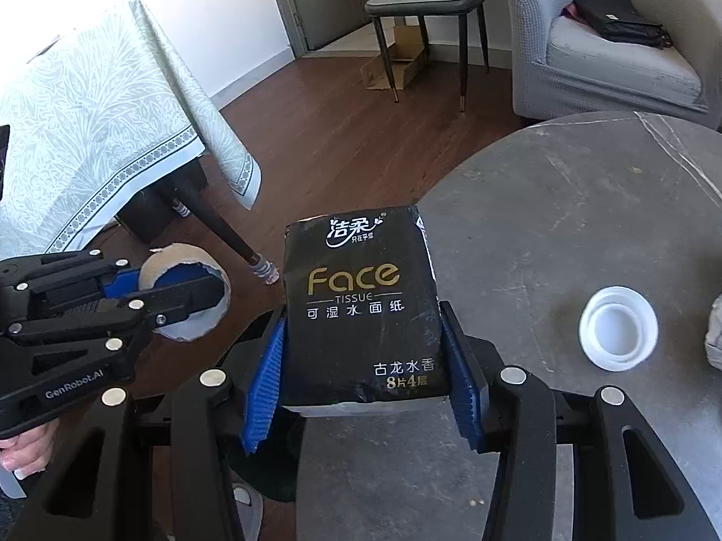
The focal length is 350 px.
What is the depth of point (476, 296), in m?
0.162
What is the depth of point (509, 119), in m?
1.149
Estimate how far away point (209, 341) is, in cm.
77.1
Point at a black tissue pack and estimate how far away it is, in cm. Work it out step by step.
Position in the image: (364, 324)
Endpoints: (287, 319), (437, 305)
Span in pixels = sqrt((437 - 287)^2 + (319 - 305)^2) = 151 px
Actual span ≈ 4.8 cm
Depth = focal length * actual span / span in pixels = 350 * 4.8 / 151 = 11.1 cm
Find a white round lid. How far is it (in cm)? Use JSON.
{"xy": [617, 327], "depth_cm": 12.5}
